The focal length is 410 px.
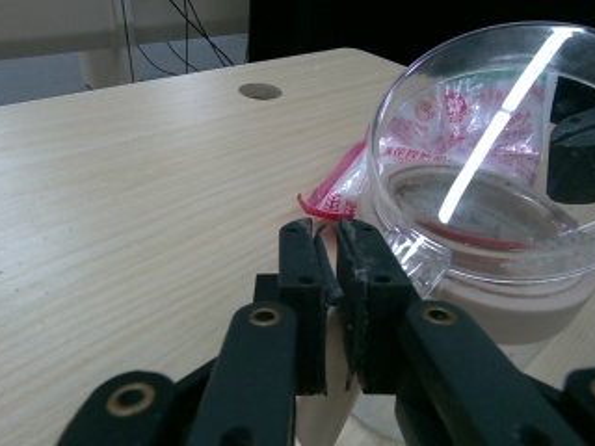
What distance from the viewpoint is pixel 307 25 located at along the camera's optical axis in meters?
1.165

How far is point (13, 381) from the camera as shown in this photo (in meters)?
0.171

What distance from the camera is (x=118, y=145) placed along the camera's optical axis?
1.076ft

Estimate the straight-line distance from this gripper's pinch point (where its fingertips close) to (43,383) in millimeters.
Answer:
145

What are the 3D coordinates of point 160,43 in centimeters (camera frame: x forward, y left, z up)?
(162.7, 55.4, 72.9)

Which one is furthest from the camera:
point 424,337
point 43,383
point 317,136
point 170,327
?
point 317,136

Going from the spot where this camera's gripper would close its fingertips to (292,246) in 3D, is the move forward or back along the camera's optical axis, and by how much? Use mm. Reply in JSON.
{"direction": "back", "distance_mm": 19}

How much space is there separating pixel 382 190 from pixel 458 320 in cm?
6.3

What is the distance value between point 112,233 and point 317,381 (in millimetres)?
207

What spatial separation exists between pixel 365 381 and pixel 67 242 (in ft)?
0.718

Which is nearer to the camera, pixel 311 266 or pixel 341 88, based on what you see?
pixel 311 266

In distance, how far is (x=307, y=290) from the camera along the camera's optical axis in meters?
0.078

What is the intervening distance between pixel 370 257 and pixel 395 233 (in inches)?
1.05

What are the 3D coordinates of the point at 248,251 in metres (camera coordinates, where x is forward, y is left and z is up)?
(0.249, 0.030, -0.018)

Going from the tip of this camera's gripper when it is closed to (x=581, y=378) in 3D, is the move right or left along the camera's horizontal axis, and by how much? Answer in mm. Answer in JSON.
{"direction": "right", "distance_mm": 32}

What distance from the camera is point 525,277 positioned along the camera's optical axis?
117 millimetres

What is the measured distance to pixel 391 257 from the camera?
0.086 meters

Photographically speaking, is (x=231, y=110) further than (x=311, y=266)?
Yes

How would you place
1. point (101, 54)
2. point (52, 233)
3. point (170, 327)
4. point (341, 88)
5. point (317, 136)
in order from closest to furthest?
point (170, 327), point (52, 233), point (317, 136), point (341, 88), point (101, 54)

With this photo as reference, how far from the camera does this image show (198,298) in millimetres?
217

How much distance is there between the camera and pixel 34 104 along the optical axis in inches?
14.52

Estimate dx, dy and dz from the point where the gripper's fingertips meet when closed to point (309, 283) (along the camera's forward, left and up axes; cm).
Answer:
(-3.4, 0.6, -0.4)

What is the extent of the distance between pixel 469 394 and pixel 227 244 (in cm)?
21.1

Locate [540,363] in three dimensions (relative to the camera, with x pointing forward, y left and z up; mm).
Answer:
(209, -126, -73)

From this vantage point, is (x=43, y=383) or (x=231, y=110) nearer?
(x=43, y=383)

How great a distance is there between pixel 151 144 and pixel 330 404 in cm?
29.5

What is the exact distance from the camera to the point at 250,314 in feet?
0.235
